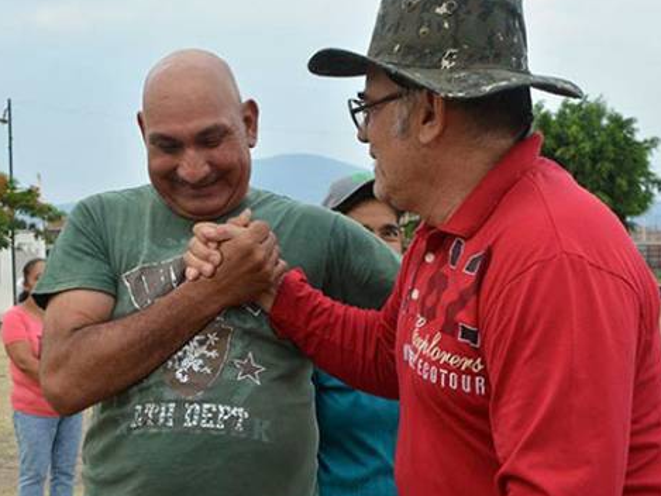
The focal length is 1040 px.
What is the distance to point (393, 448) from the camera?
3.05 metres

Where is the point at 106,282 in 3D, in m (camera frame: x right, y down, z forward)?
(-0.51, 0.08, 2.35)

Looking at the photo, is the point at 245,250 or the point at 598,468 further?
the point at 245,250

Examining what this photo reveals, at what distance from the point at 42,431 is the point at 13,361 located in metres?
0.50

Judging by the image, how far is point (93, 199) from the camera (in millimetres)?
2461

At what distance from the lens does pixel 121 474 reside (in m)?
2.27

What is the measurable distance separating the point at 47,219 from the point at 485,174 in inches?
1387

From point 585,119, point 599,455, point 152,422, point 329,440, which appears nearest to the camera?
point 599,455

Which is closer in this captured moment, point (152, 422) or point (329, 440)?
point (152, 422)

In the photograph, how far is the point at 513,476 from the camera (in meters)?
1.61

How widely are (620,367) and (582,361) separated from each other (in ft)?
0.23

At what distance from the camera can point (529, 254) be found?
1633 mm

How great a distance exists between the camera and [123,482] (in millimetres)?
2270

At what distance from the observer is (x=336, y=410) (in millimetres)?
2958

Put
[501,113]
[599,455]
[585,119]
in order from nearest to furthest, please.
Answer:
1. [599,455]
2. [501,113]
3. [585,119]

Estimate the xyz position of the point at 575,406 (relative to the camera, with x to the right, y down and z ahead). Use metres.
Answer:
(0.36, 0.24, 1.54)

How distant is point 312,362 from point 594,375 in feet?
3.43

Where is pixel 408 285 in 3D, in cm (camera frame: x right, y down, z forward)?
(15, 7, 207)

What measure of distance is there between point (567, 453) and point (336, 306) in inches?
38.7

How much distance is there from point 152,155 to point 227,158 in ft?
0.57

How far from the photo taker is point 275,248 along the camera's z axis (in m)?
2.38

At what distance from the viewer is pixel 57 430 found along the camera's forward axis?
6493 millimetres

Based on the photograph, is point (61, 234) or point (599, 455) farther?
point (61, 234)
